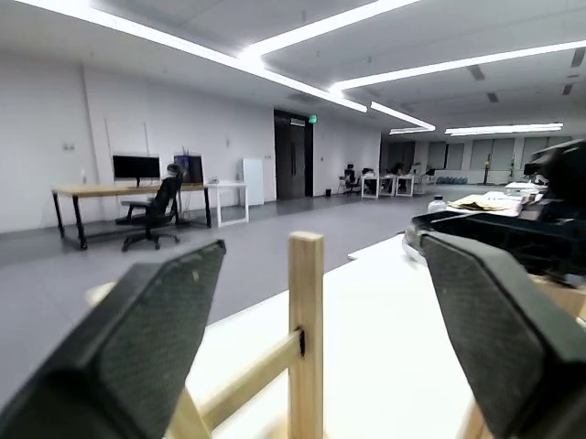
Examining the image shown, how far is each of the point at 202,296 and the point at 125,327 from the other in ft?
0.092

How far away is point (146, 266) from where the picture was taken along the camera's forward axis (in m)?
0.064

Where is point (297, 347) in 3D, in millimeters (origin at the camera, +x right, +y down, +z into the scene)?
(-6, 88, 214)

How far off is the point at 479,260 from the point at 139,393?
0.260 feet

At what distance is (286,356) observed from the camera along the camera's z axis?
8.13 inches

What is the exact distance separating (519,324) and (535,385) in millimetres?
11

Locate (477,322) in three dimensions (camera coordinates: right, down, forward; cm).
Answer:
(4.1, 2.1, 6.6)

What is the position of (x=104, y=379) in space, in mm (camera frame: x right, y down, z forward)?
(-33, 24, 46)

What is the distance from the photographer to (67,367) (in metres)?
0.043

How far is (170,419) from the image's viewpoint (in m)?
0.067

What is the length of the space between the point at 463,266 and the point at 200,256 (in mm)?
72

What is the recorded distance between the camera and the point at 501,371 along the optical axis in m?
0.058

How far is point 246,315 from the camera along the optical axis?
569 millimetres

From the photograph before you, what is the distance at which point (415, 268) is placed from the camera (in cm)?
80.3

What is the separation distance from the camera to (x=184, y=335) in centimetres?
6.8

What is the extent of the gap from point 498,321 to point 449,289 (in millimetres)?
21

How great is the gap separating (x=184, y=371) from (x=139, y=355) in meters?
0.020

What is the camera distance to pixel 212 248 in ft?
0.291
